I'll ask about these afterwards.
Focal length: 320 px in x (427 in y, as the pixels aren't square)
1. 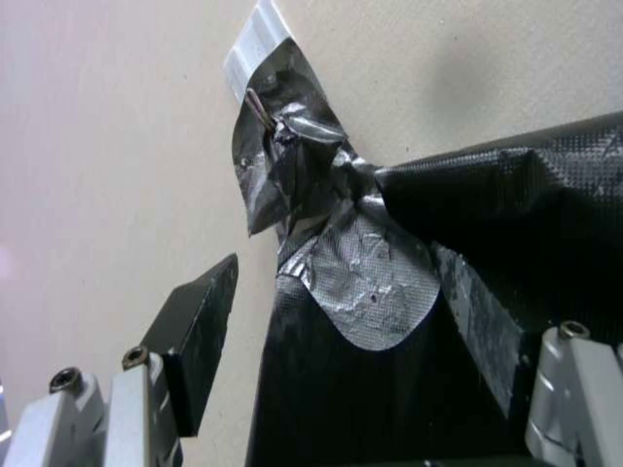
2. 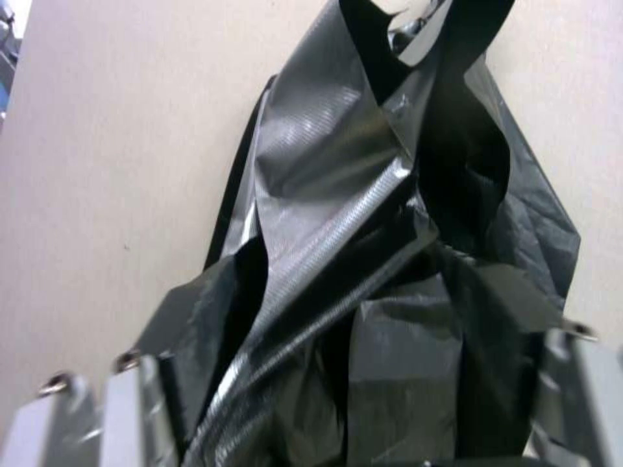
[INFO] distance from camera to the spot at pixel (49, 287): 42.7 cm
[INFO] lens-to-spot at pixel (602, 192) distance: 24.8 cm
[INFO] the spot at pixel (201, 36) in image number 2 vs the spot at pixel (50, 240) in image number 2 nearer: The spot at pixel (201, 36) in image number 2
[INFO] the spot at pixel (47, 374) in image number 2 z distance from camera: 42.4 cm
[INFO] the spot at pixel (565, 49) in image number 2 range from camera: 25.8 cm
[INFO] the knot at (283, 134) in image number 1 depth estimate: 13.4 cm
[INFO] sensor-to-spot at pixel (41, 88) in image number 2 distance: 44.6 cm
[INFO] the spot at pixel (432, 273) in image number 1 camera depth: 11.1 cm
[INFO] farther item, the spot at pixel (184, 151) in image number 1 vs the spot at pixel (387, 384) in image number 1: The spot at pixel (184, 151) in image number 1
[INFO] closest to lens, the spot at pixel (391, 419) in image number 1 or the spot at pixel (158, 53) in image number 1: The spot at pixel (391, 419) in image number 1
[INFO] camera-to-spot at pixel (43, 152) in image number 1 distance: 33.7 cm
